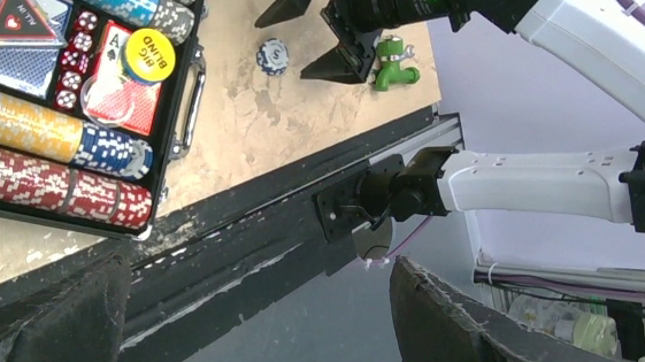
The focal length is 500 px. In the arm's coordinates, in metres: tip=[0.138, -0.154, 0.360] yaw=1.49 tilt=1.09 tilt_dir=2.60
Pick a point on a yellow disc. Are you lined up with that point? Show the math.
Yellow disc: pixel (148, 49)
Where the gripper would land if lowered straight down: (1, 232)
Gap right in the picture: about 0.109 m
Gap up in the picture: about 0.171 m
Picture right, in the arm's axes = (cos(yaw), sin(yaw)) = (cos(1.49), sin(1.49)) = (0.081, 0.997)
Picture up, in the arm's axes = (-sin(yaw), cos(yaw)) = (-0.997, 0.081)
Move = gap right * picture right + gap up * picture up = 0.109 * (0.081, 0.997) + 0.171 * (-0.997, 0.081) = (-0.162, 0.123) m
New position = tip + move = (0.138, -0.154) + (-0.162, 0.123) = (-0.024, -0.031) m
Distance to move = sqrt((-0.162)^2 + 0.123^2) = 0.203 m
Lined up (within 0.02 m)? 0.203 >= 0.02, so no
